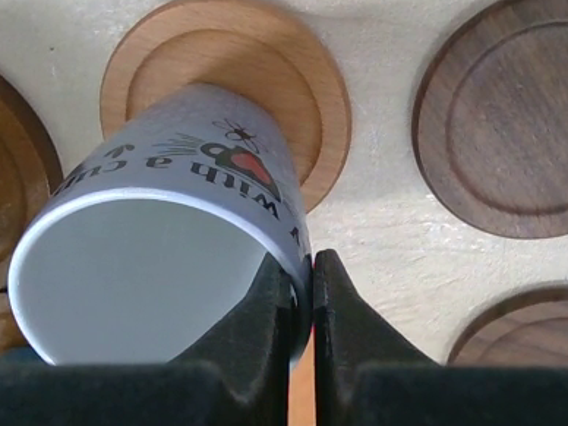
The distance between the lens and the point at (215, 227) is 186 mm.
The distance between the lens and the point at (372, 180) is 215 mm.
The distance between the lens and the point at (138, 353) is 157 mm.
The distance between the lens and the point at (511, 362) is 242 mm.
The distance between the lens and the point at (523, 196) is 206 mm.
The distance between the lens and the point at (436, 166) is 203 mm.
